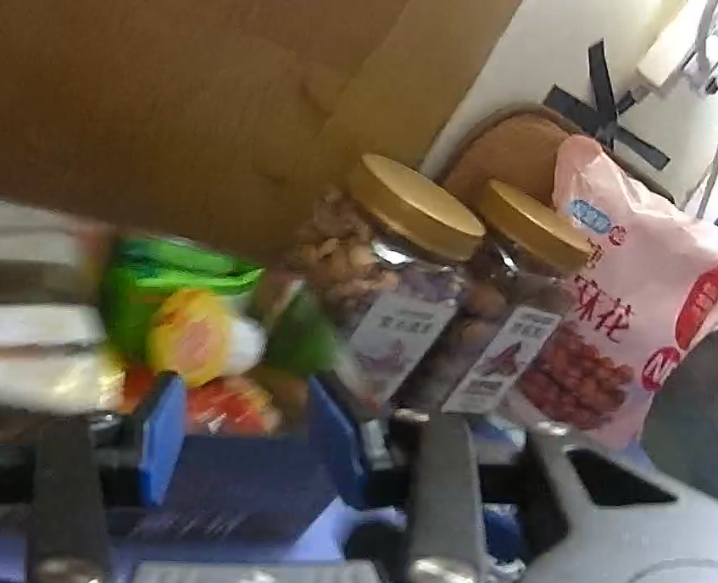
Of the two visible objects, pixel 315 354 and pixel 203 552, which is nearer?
pixel 203 552

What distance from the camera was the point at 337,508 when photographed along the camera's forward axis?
0.337 metres

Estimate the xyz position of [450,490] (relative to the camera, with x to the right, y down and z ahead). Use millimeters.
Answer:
(13, 27, 83)

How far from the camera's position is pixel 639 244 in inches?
17.83

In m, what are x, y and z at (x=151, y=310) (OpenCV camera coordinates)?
(-0.101, 0.010, 0.296)

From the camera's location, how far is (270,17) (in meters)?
0.308

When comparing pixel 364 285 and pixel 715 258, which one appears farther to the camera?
pixel 715 258

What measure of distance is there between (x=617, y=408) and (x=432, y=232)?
27.8 cm

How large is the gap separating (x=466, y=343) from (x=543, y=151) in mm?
158

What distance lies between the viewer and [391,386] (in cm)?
40.3

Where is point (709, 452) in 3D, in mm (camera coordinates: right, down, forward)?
(401, 185, 618)

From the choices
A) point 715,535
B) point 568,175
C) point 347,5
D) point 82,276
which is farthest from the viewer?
point 568,175

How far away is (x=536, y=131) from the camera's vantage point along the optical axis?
44.3 cm

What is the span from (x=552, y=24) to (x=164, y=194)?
0.288 metres

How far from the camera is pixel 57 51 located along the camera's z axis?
268mm

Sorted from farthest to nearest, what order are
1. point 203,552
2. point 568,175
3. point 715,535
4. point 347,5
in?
point 568,175 → point 347,5 → point 203,552 → point 715,535

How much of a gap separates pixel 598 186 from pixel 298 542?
32.7cm

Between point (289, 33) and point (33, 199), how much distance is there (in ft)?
0.558

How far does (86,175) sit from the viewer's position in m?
0.323

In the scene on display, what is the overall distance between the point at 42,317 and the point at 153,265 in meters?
0.065

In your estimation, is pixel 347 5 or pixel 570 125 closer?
pixel 347 5

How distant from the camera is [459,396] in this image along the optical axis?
436mm

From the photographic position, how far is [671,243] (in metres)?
0.457
